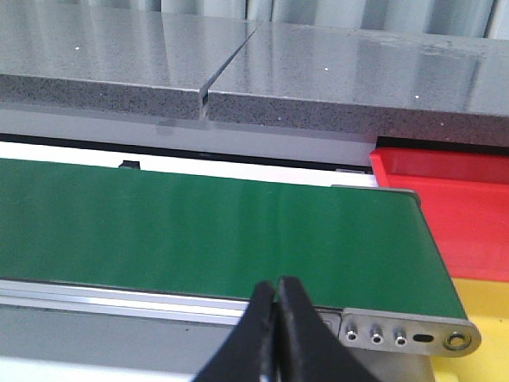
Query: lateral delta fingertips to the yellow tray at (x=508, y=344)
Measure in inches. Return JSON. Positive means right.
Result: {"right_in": 6.8}
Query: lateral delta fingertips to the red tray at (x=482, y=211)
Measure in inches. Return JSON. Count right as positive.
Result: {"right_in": 9.2}
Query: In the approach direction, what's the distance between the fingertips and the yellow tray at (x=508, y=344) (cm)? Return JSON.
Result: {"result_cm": 16.6}
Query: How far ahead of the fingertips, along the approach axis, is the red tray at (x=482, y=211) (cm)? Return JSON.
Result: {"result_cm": 35.8}
